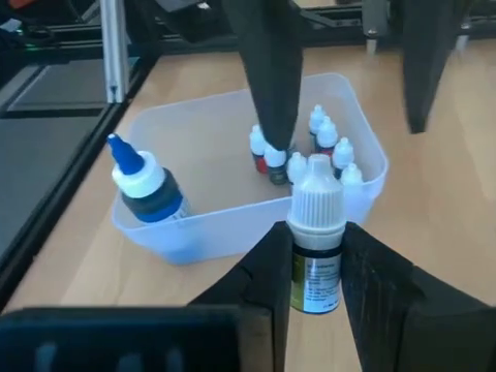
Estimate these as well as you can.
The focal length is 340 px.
Prompt: whats the distance gripper tips -> the small food coloring bottle at pixel (316,271)
Answer in cm. Just the number.
Response: 1.6

Prompt: Sideways move to line up with the white cap at pixel (316,196), please. Answer in cm. Just the number. Count right as positive.
Response: -0.2

Prompt: Tell me the distance from the camera to the white cap at pixel (316,196). Answer in cm. Just the number.
Response: 9.1

